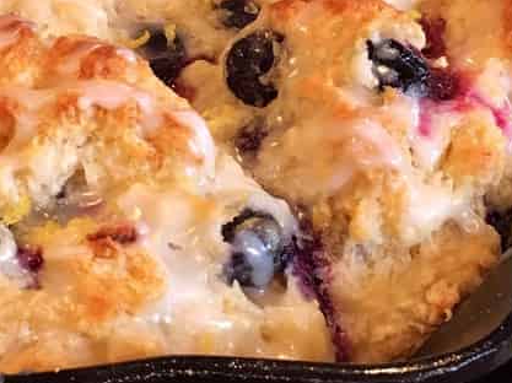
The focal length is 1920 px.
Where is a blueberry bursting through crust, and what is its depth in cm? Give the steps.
Position in the image: (254, 248)
Edge pixels: (252, 209), (258, 287)
Size in the image = sqrt((258 - 252)^2 + (287 - 209)^2) = 78 px
Physical size: about 1.2 cm
Distance = focal length * physical size / size in the image = 1920 * 1.2 / 78 = 29.5 cm
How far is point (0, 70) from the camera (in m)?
0.321
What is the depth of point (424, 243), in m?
0.312
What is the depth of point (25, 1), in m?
0.340
